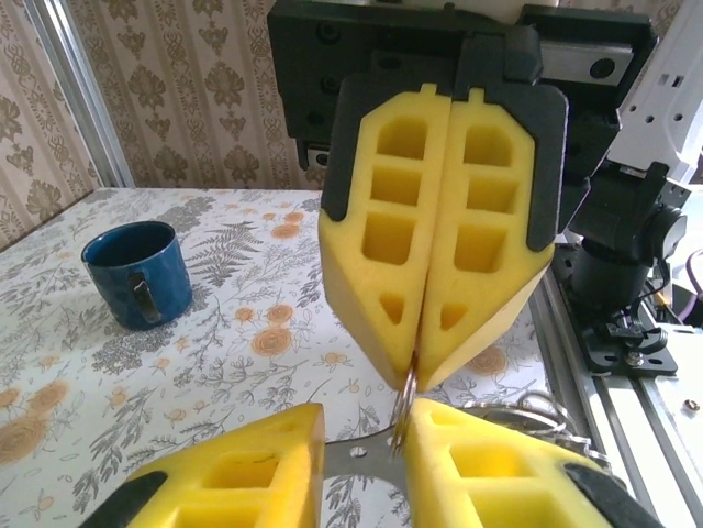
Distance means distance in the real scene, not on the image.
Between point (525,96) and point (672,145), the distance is 31 cm.
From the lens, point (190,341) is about 43 cm away.
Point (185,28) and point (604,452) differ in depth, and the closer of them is point (604,452).
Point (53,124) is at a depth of 69 cm.
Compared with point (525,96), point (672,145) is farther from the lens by 23 cm.
